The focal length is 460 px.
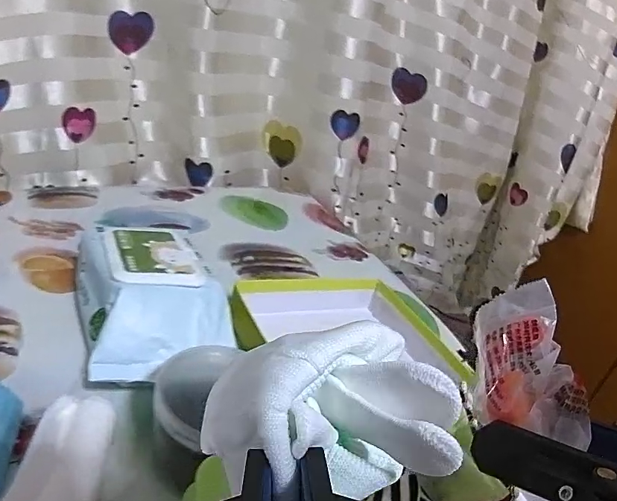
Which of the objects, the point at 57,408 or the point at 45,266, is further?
the point at 45,266

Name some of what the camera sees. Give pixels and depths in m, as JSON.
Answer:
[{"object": "white folded cloth", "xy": [54, 479], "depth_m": 0.182}, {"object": "white rolled sock", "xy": [334, 397], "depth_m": 0.120}, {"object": "wipes pack", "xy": [147, 285], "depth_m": 0.270}, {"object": "grey bowl", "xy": [192, 389], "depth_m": 0.215}]

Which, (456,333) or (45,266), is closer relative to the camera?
(45,266)

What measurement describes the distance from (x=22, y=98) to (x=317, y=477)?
57.6 cm

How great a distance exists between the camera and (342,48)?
627mm

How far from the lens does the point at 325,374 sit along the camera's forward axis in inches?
4.87

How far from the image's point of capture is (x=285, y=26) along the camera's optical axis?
609 millimetres

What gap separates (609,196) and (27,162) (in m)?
1.078

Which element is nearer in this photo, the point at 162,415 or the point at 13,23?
the point at 162,415

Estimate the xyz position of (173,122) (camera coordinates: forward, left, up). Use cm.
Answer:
(62.0, 18.7, 18.9)

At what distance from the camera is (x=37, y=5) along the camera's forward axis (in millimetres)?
436

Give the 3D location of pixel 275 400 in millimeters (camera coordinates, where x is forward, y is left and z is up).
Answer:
(109, 8, -37)

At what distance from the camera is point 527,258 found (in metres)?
0.940

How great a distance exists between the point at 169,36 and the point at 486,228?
759mm

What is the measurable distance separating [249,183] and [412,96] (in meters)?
0.323

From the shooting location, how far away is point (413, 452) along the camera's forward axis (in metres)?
0.111

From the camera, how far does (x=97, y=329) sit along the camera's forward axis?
272 millimetres

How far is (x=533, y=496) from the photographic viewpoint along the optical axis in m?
0.266
